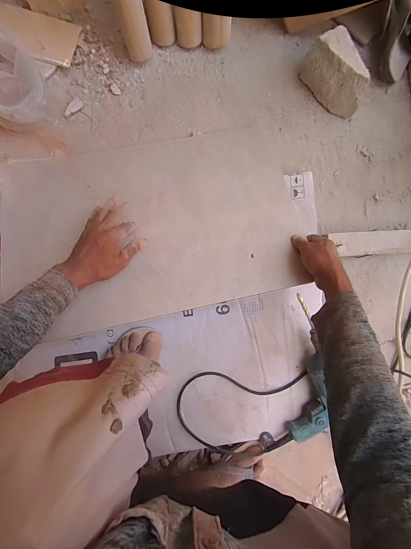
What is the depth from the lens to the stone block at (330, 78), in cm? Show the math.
Opposite edges: (315, 39), (355, 112)
True size parallel to the image plane ≈ 19.2 cm
Size in pixels = sqrt((355 - 315)^2 + (112 - 39)^2) = 83 px
Focal length ≈ 250 px
Depth = focal length * true size / size in pixels = 250 * 19.2 / 83 = 57.8 cm
